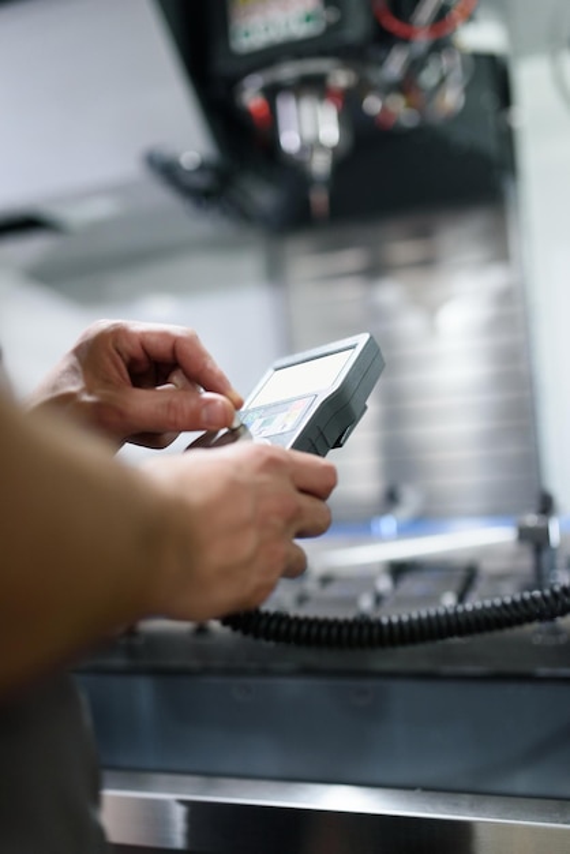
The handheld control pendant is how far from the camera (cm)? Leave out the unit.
89.2
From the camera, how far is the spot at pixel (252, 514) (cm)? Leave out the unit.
75.5
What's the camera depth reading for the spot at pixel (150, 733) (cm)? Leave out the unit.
119.2
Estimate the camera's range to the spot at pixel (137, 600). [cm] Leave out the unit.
67.1
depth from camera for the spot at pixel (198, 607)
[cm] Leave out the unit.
71.8
